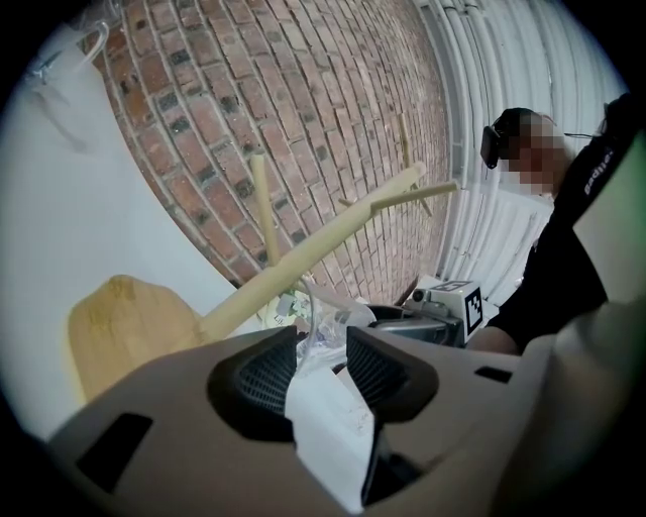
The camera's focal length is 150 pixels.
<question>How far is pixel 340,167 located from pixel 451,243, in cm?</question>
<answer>Just about 188.9 cm.</answer>
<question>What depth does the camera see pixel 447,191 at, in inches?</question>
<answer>Close to 3.4 in.</answer>
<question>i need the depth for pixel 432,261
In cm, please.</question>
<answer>About 165.0 cm from the camera.</answer>
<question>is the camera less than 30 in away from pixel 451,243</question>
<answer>no</answer>
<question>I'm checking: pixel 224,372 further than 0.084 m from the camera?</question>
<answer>no</answer>
